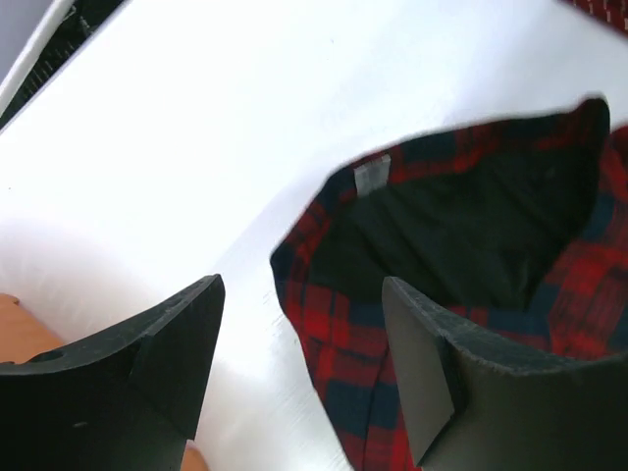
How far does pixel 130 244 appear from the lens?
387mm

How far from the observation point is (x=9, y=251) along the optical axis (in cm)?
39.2

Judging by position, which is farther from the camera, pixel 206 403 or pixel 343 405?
pixel 206 403

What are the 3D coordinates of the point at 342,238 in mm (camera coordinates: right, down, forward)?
(23, -2, 333)

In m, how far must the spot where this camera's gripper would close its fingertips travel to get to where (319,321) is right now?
0.128

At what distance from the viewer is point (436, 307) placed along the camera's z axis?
4.19 inches

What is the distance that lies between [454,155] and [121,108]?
0.335 meters

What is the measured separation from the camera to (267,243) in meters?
0.381

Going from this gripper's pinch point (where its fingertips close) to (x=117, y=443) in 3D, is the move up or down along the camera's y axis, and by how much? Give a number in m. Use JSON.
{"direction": "down", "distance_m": 0.023}

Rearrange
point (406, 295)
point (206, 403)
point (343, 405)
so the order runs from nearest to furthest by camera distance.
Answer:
point (406, 295)
point (343, 405)
point (206, 403)

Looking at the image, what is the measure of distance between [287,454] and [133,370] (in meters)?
0.342

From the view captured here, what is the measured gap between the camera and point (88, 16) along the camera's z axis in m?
0.413

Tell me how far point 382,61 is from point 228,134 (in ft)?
0.571

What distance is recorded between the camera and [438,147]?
313 millimetres

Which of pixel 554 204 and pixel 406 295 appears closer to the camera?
pixel 406 295

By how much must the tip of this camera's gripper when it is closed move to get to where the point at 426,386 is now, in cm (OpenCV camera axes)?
(3.2, 1.9, -5.7)

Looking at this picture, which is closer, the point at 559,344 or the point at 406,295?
the point at 406,295

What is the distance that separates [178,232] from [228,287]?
0.250 ft

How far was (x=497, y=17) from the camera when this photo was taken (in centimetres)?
38.8

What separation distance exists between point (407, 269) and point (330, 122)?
0.168 meters

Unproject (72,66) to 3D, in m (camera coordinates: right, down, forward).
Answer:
(-0.259, -0.185, 0.402)

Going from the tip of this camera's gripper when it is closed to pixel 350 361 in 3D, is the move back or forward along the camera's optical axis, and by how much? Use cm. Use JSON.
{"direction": "forward", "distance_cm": 12.6}

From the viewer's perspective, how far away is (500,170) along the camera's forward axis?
1.107ft

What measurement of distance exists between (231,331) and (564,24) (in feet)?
1.497

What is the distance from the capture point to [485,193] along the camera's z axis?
33.8cm

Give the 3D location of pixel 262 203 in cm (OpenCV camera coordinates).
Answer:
(-5.4, -3.7, 38.4)

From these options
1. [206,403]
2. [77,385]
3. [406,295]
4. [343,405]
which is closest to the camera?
[77,385]
